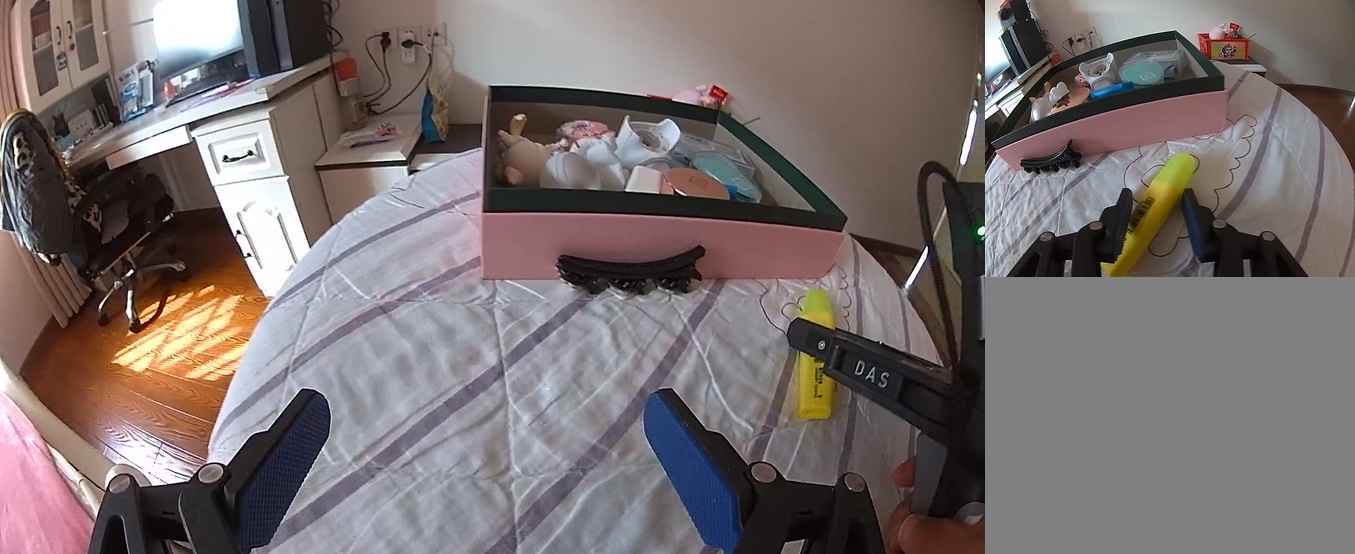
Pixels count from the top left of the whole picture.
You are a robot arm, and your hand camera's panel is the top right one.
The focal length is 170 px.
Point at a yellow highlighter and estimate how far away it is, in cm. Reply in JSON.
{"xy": [1156, 210], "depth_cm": 10.2}
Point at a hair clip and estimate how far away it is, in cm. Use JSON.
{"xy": [1050, 162], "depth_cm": 15.8}
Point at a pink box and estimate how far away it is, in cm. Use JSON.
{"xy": [1132, 123], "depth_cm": 14.3}
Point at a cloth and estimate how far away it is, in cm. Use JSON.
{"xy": [1283, 183], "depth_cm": 10.6}
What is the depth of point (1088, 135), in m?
0.149
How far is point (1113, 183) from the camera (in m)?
0.143
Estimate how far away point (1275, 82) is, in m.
1.256
